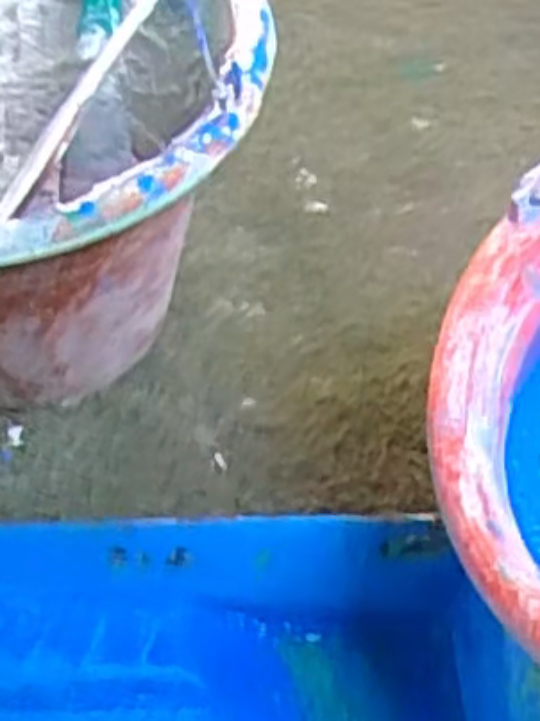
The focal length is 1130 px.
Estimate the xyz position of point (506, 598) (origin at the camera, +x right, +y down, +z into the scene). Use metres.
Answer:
(0.078, 0.079, 0.378)

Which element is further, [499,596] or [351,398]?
[351,398]

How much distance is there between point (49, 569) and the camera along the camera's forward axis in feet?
1.525

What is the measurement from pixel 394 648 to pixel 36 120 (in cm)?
35.3

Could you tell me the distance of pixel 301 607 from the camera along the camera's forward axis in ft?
1.600

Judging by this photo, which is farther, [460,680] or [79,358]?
[79,358]

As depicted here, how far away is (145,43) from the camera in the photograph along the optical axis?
1.941 feet

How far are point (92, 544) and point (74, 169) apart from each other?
0.221 metres

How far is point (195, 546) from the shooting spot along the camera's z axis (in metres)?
0.466

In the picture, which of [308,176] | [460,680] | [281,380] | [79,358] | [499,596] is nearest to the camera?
[499,596]

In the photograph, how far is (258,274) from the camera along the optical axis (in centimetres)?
65.0

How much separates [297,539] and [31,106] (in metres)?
0.308

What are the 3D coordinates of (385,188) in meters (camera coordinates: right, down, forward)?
(0.068, -0.102, 0.698)

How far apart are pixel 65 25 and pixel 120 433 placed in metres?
0.219

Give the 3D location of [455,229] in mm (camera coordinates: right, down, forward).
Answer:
(106, -75, 676)

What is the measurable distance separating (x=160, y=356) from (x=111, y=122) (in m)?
0.123

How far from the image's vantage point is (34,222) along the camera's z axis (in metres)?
0.425

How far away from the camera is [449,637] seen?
0.490m

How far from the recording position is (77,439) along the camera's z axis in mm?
563

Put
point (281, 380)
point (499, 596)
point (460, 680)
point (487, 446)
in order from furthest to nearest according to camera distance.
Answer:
point (281, 380)
point (460, 680)
point (487, 446)
point (499, 596)

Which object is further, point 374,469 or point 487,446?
point 374,469

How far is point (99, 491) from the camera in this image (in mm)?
543

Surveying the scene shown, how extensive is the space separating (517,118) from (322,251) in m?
0.163
